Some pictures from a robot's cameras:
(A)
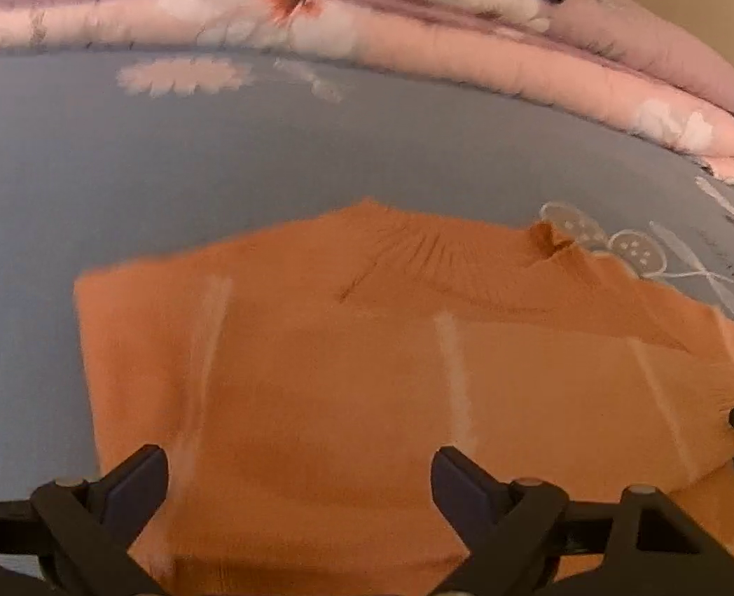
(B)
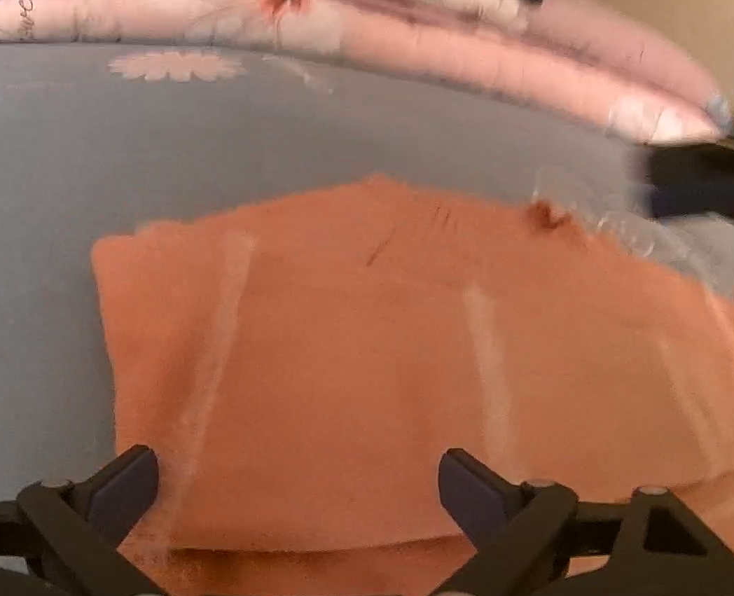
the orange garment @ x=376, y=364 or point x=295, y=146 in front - The orange garment @ x=376, y=364
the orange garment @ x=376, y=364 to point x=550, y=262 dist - 18.9 cm
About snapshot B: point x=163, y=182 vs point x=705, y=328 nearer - Point x=163, y=182
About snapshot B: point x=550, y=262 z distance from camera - 34.1 cm
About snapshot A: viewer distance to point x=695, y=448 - 24.6 cm
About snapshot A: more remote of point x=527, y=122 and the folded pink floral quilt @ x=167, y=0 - Point x=527, y=122
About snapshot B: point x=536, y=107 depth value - 74.2 cm
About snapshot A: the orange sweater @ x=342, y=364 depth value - 22.8 cm
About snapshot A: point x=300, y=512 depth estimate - 17.2 cm
